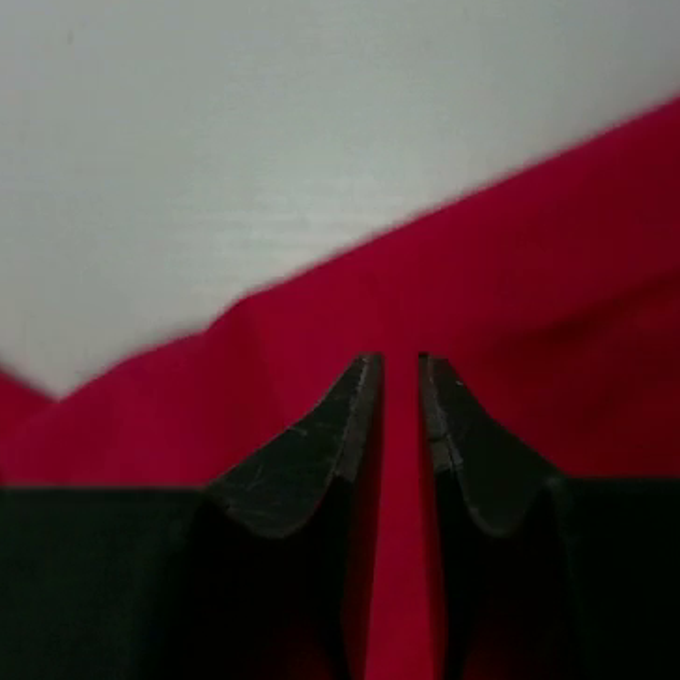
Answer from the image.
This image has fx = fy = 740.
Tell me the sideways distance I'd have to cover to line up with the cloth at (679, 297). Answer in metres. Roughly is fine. right 0.07
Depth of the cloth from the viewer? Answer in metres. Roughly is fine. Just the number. 0.18
